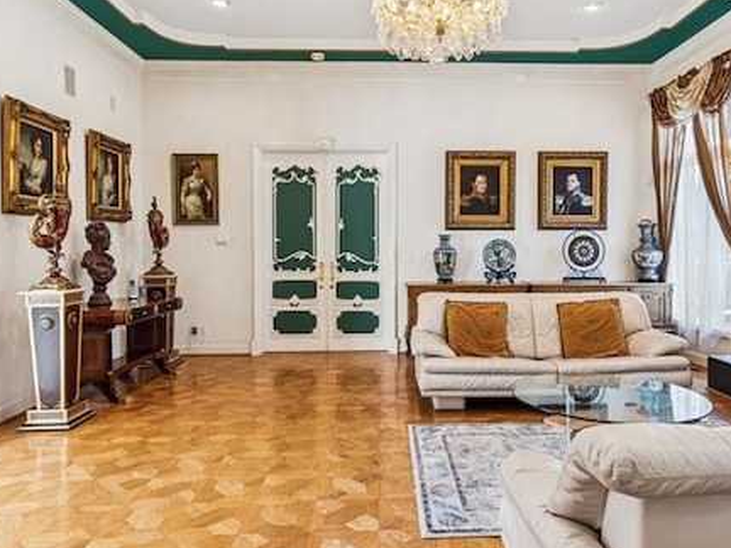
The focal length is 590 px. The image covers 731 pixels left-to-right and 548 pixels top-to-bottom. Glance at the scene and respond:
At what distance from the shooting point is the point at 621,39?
564 cm

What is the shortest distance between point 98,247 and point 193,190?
1570mm

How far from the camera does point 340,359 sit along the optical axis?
650 centimetres

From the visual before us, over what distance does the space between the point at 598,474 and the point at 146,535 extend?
2193mm

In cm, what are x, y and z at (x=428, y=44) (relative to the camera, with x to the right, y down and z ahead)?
(39, -142, 354)

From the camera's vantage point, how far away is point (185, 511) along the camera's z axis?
9.72 feet

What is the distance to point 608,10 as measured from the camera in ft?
16.5

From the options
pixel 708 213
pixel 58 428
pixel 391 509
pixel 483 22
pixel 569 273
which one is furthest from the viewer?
pixel 569 273

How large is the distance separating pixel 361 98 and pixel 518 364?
3774 millimetres

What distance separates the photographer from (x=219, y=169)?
6830 mm

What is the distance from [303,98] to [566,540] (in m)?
6.07

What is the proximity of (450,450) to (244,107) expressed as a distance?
477 cm

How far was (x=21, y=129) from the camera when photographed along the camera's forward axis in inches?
183

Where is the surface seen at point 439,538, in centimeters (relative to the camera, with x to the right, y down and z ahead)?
(32, 113, 254)

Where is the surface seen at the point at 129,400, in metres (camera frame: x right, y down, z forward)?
(-1.88, 1.01, 5.08)

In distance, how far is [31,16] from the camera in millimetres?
4774

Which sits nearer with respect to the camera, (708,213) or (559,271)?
(708,213)

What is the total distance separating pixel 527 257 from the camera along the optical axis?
659 centimetres

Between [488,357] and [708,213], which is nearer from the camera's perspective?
[488,357]

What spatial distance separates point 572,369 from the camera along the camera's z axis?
4.21m

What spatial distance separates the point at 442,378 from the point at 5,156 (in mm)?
3495

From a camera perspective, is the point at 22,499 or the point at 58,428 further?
the point at 58,428

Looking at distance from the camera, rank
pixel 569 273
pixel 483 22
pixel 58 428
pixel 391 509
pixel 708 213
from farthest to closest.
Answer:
pixel 569 273 > pixel 708 213 > pixel 58 428 > pixel 483 22 > pixel 391 509
